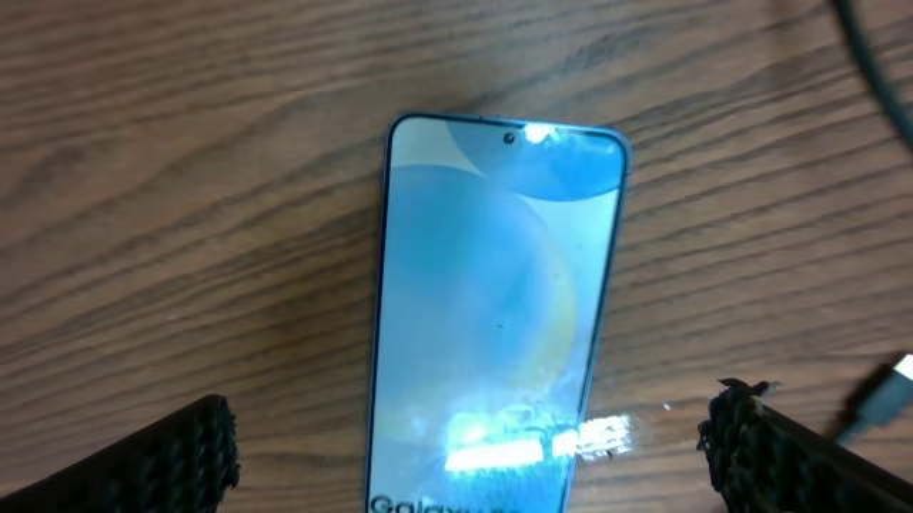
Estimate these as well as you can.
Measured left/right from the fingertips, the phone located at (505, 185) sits 1.6 centimeters to the right.
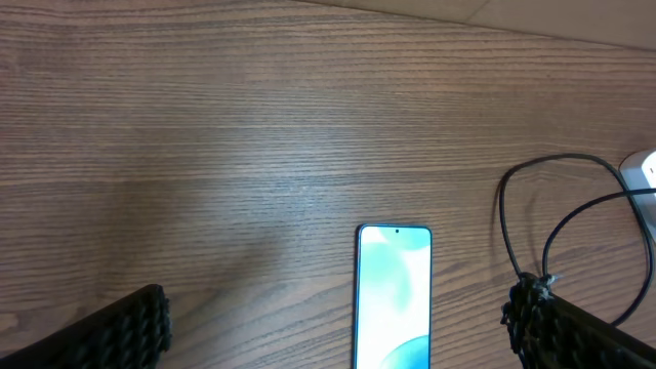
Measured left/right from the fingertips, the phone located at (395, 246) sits 6.1 centimeters to the right.
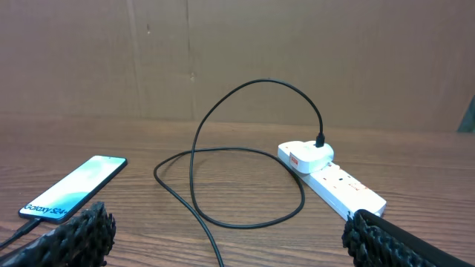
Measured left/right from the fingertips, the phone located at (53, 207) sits 26.4 centimeters to the left.
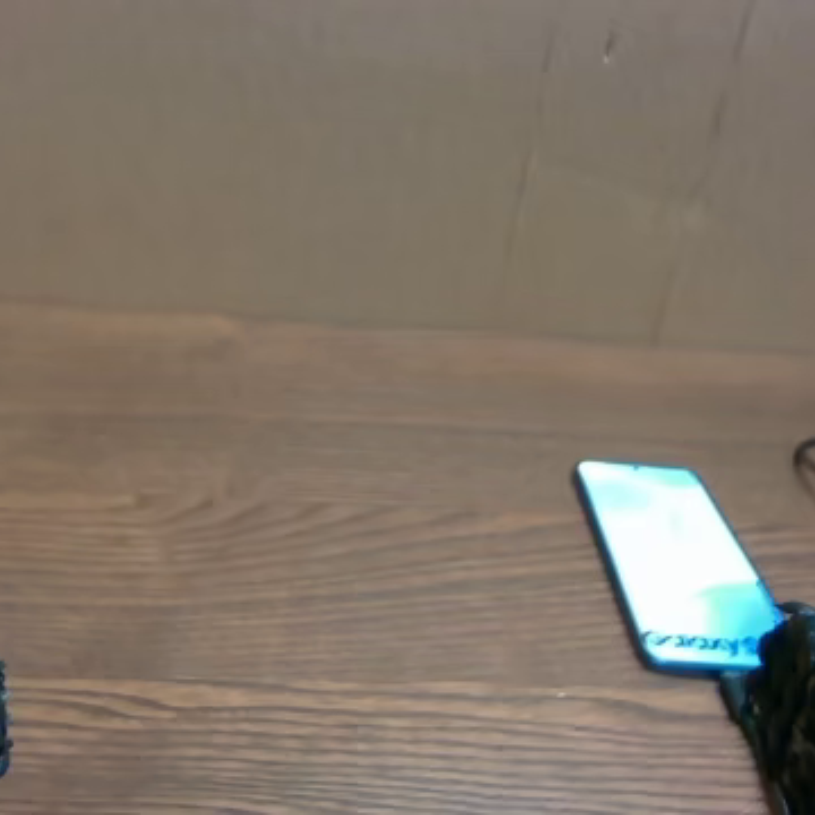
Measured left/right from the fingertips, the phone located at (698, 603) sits 16.2 centimeters to the right.
